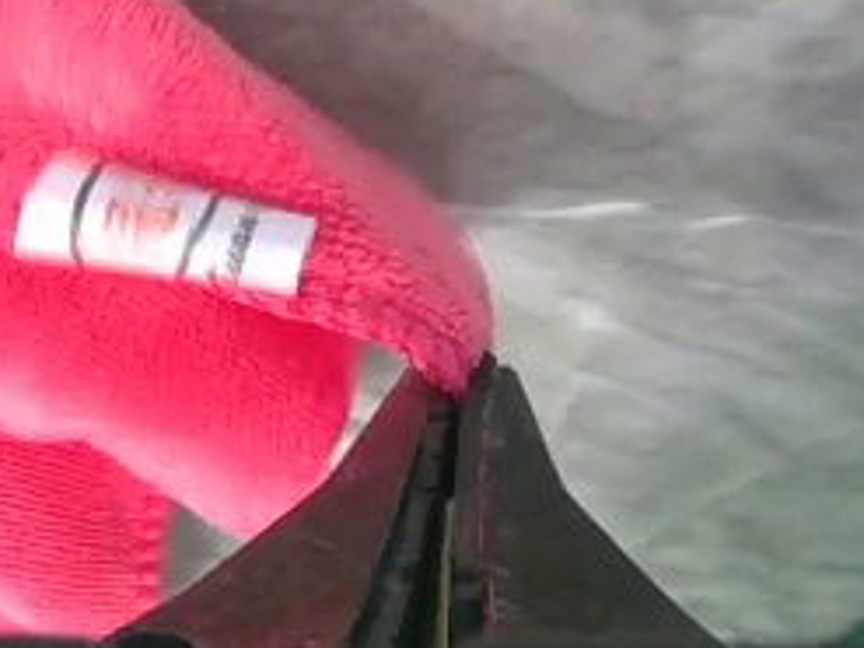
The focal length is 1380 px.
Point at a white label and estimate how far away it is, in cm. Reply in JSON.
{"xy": [89, 215], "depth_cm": 16.1}
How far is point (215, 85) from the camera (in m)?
0.160
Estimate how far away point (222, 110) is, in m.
0.160
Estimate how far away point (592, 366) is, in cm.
21.8
